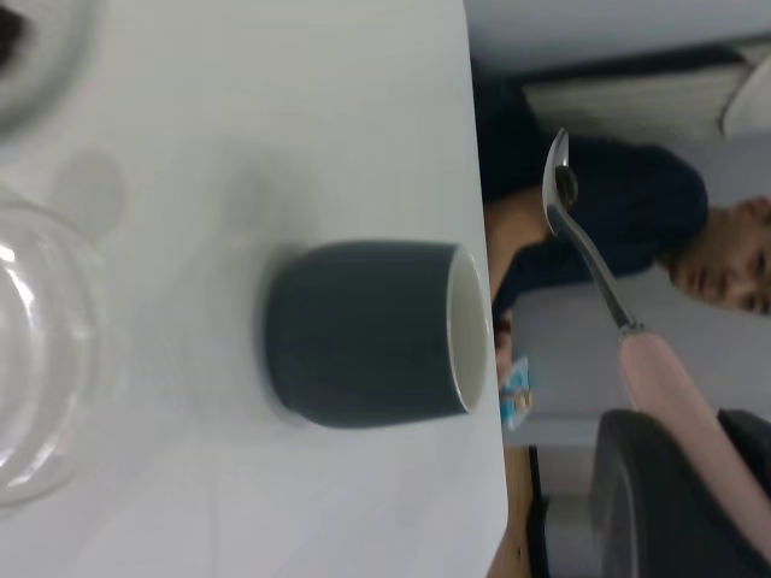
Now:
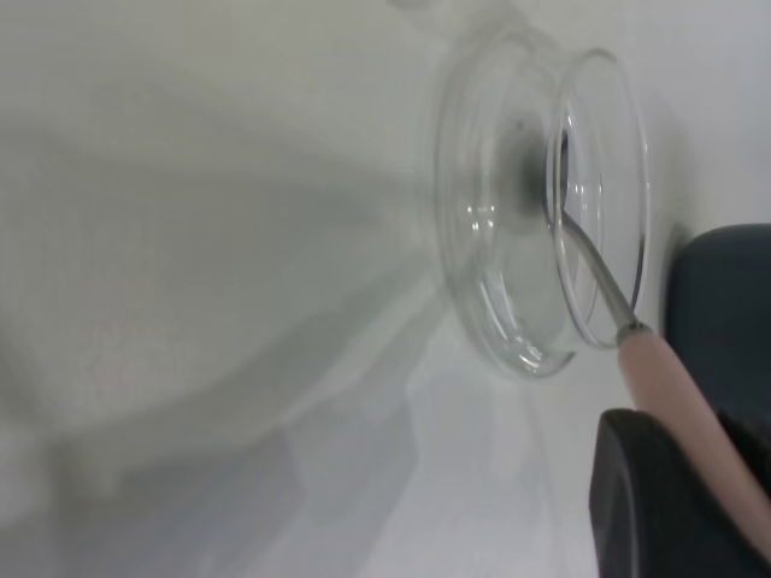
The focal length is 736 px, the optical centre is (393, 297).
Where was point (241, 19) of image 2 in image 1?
out of view
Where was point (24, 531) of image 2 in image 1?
out of view
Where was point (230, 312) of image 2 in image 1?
out of view
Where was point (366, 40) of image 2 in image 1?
out of view
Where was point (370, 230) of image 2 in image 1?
out of view
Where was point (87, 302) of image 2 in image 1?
out of view
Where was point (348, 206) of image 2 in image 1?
out of view
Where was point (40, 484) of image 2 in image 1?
out of view
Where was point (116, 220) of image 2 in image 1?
out of view
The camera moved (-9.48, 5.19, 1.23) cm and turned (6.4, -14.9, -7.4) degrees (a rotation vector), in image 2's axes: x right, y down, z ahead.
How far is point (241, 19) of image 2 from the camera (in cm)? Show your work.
Match in image 1: out of view, so can't triangulate
Estimated depth ~ 11.8 cm
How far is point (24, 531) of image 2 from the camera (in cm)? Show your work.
Match in image 1: out of view, so can't triangulate
Estimated depth ~ 8.9 cm
